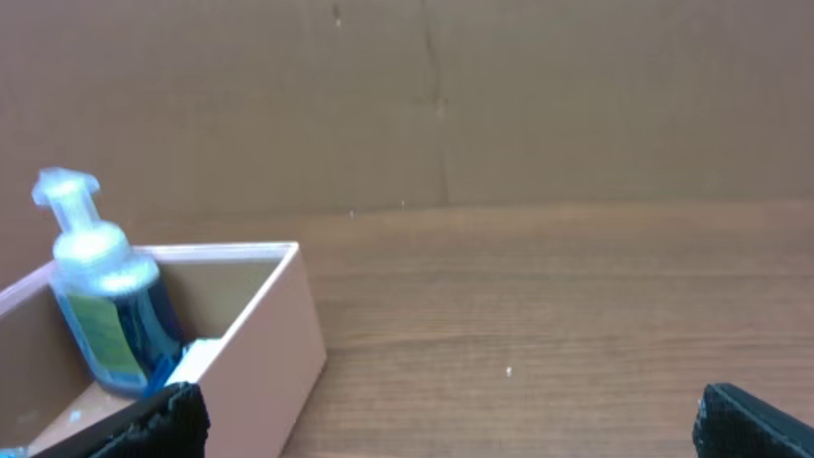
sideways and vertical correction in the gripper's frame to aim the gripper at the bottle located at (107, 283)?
22.3 centimeters to the left and 10.5 centimeters down

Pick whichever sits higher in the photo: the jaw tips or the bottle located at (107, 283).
the bottle located at (107, 283)

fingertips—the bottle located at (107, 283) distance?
about 32.9 centimeters

